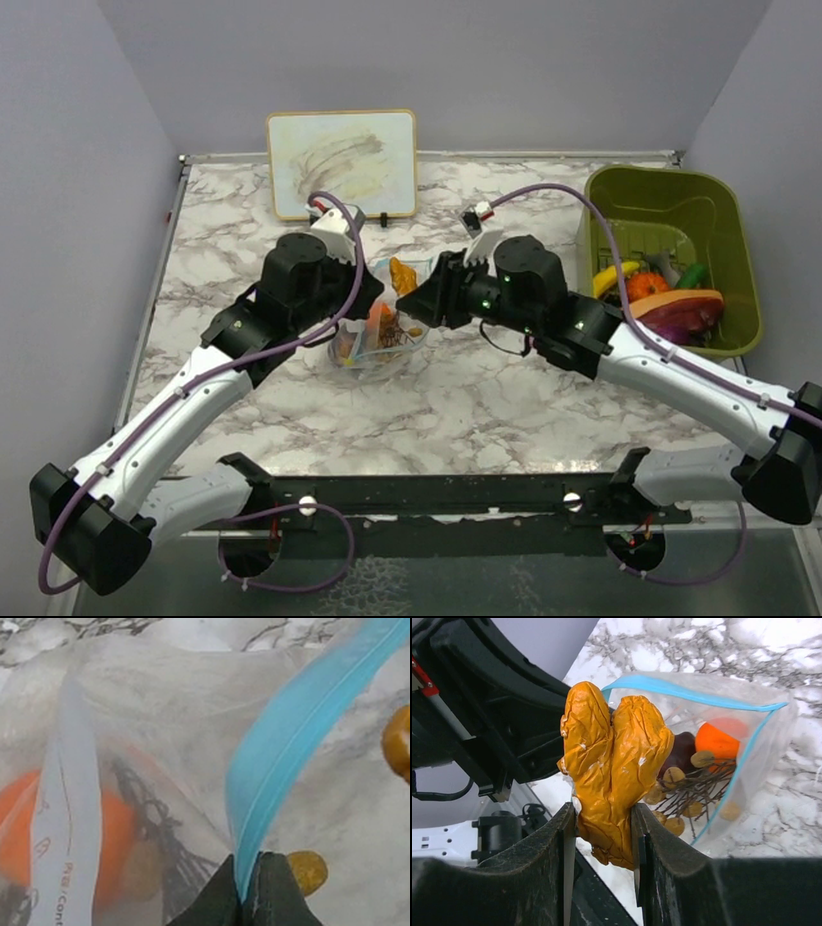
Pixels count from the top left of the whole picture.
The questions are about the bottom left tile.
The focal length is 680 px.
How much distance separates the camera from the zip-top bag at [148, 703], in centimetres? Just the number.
38.5
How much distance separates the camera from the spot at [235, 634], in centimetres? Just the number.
41.2
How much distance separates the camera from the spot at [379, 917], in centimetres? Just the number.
38.8
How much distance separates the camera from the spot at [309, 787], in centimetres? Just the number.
39.9
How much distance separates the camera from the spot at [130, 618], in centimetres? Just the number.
40.0
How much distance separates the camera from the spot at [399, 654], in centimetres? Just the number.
43.2
